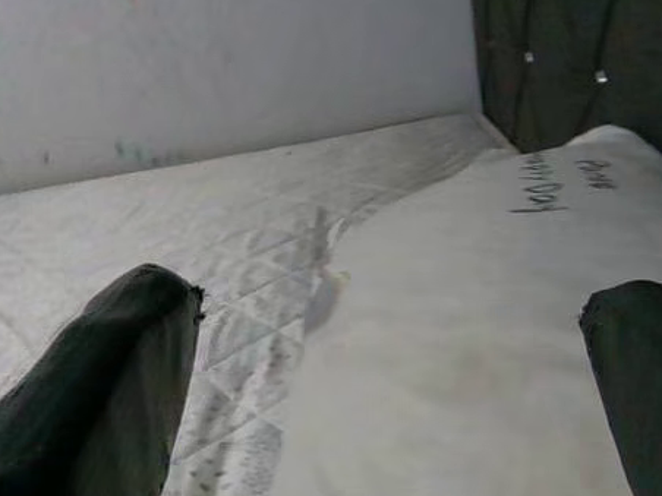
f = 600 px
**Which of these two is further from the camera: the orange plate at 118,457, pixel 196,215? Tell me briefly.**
I can't see the orange plate here.

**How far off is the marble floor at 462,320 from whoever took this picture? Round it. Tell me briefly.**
I don't see the marble floor anywhere in the frame.

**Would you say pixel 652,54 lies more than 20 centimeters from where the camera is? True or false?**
true

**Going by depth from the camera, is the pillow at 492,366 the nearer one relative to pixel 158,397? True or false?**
false

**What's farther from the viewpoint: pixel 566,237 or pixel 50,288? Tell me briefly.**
Between pixel 566,237 and pixel 50,288, the more distant from the lens is pixel 50,288.

